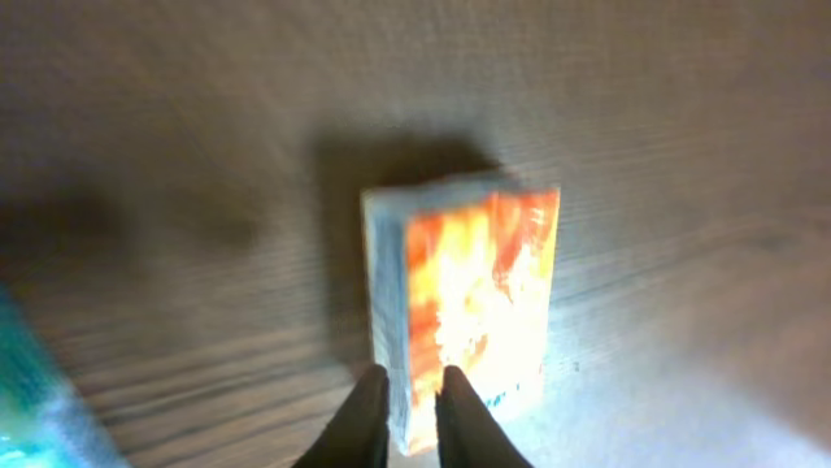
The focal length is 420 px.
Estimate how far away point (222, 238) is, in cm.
10.6
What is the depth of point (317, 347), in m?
0.128
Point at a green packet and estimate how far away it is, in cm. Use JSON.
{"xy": [53, 437], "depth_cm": 9.6}
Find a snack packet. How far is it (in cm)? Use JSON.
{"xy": [460, 233], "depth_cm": 10.7}
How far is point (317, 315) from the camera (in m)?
0.124
